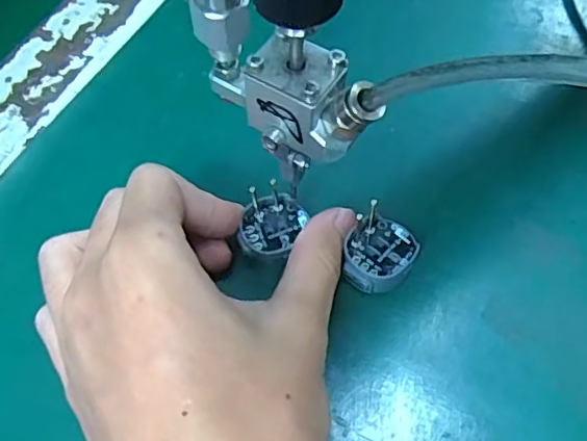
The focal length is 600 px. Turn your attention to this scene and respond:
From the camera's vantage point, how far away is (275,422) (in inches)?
6.19

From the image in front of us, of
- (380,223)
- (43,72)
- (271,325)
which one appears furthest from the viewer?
(43,72)

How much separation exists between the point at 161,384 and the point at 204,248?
7.4 cm

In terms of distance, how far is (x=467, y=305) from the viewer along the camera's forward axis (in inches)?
8.76

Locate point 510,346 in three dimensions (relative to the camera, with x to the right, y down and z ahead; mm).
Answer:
(77, 45, 213)

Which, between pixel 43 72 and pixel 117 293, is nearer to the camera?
pixel 117 293

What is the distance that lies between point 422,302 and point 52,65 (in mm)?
205

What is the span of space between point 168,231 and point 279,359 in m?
0.05

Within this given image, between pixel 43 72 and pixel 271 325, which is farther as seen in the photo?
pixel 43 72

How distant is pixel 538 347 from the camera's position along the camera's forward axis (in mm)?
212

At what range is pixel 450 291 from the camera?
22.6cm

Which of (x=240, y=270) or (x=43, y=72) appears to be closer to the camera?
(x=240, y=270)

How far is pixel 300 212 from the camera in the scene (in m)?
0.23

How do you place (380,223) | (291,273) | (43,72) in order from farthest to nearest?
(43,72) → (380,223) → (291,273)

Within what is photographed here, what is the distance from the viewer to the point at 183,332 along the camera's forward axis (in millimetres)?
160

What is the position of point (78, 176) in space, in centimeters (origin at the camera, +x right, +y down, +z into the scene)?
(-9.2, -1.9, 25.9)

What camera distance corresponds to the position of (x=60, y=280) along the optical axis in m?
0.20

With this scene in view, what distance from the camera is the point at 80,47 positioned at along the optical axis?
0.30m

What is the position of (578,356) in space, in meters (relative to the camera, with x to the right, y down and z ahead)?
(0.099, 0.047, 0.209)

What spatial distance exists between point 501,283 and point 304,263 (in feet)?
0.25

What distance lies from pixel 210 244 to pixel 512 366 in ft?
0.38

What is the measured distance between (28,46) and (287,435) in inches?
9.34

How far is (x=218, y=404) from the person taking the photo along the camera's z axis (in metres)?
0.15
